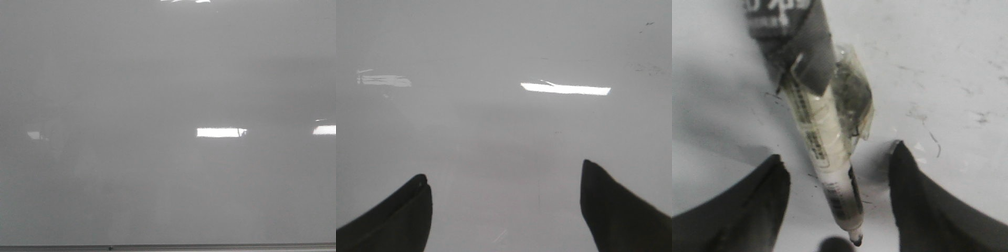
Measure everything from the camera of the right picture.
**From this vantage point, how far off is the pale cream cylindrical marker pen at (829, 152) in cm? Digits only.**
9.4

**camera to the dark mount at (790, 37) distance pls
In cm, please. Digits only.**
6.7

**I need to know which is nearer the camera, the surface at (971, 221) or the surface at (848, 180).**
surface at (971, 221)

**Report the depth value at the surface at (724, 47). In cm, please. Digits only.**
10.5

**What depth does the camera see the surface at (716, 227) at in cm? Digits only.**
6.6

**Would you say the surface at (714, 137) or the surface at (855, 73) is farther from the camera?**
surface at (714, 137)

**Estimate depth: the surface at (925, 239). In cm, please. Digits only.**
7.9

